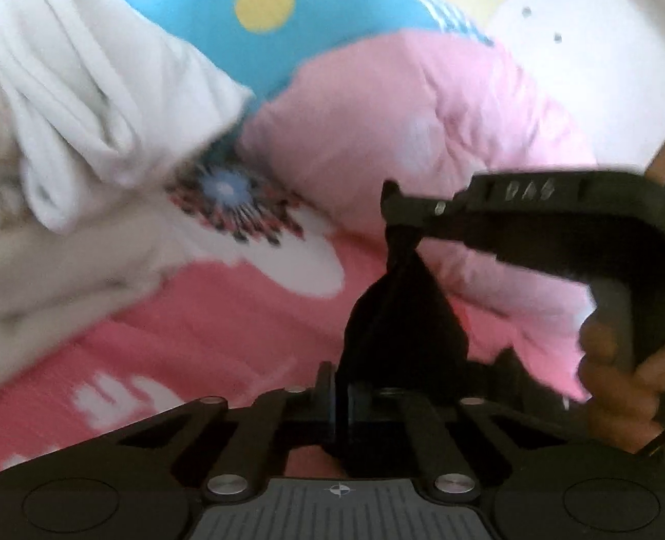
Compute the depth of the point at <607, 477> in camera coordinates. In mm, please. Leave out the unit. 51
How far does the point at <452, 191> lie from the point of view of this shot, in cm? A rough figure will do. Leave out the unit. 31
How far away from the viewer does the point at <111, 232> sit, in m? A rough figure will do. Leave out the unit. 0.13
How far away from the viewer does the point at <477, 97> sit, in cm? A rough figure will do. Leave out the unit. 31
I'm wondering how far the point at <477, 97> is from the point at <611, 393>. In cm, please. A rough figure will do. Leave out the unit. 28
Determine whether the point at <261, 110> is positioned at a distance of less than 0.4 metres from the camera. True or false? true
